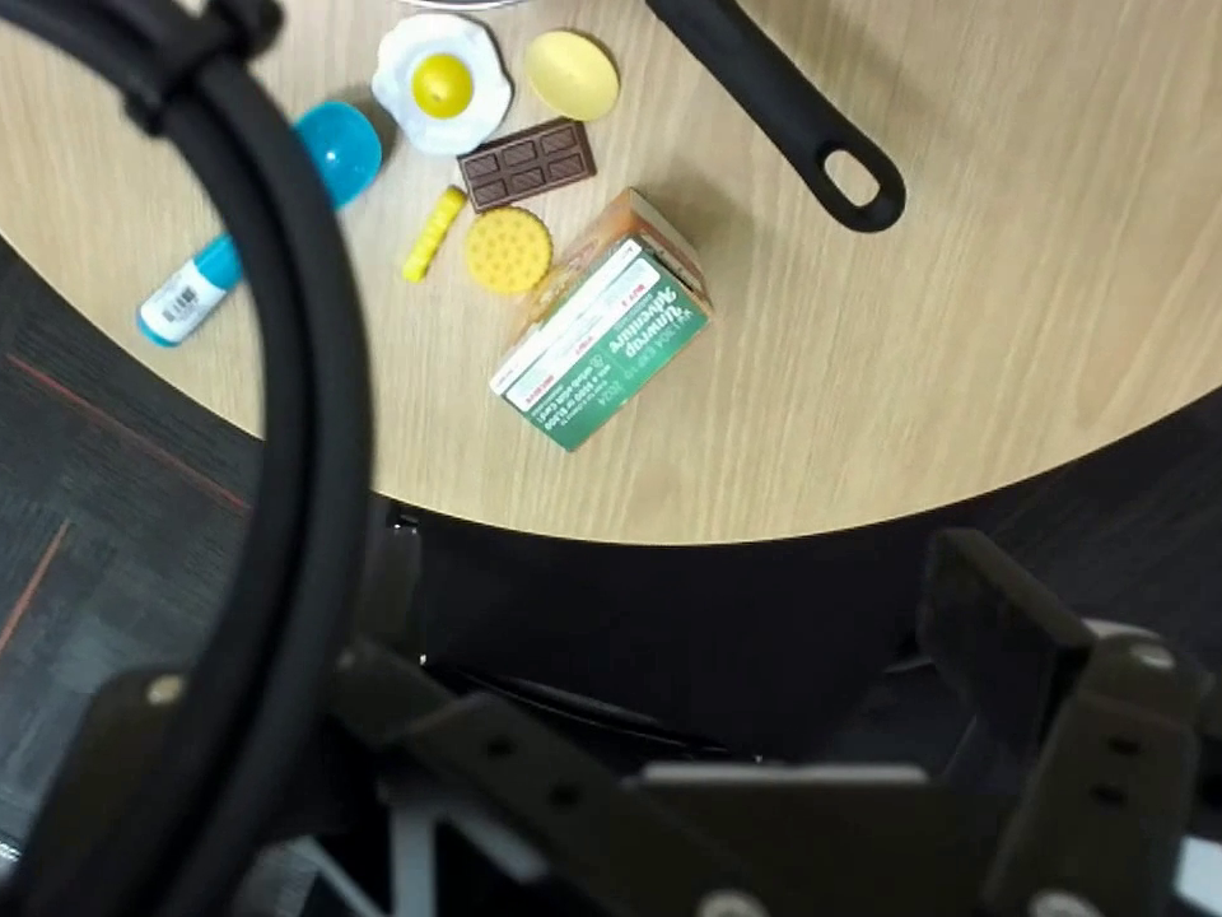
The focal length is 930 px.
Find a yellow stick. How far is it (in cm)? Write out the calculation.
Pixel: (434, 233)
Edges: (407, 279), (459, 190)
Size in pixels = sqrt((459 - 407)**2 + (279 - 190)**2) = 103 px
Physical size ~ 5.5 cm
Distance from the camera = focal length * physical size / size in pixels = 930 * 5.5 / 103 = 49.7 cm
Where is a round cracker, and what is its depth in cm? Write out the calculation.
Pixel: (509, 250)
Edges: (509, 206), (509, 296)
Size in pixels = 296 - 206 = 90 px
Physical size ~ 4.7 cm
Distance from the camera = focal length * physical size / size in pixels = 930 * 4.7 / 90 = 48.6 cm
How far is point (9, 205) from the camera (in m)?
0.526
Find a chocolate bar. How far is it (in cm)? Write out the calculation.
Pixel: (530, 164)
Edges: (464, 183), (588, 143)
Size in pixels = sqrt((588 - 464)**2 + (183 - 143)**2) = 130 px
Physical size ~ 6.6 cm
Distance from the camera = focal length * physical size / size in pixels = 930 * 6.6 / 130 = 47.2 cm
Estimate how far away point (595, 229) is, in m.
0.463
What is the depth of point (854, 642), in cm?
88.9
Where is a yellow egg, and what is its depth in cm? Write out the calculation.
Pixel: (574, 73)
Edges: (548, 102), (597, 46)
Size in pixels = sqrt((597 - 548)**2 + (102 - 46)**2) = 74 px
Physical size ~ 3.5 cm
Distance from the camera = focal length * physical size / size in pixels = 930 * 3.5 / 74 = 44.0 cm
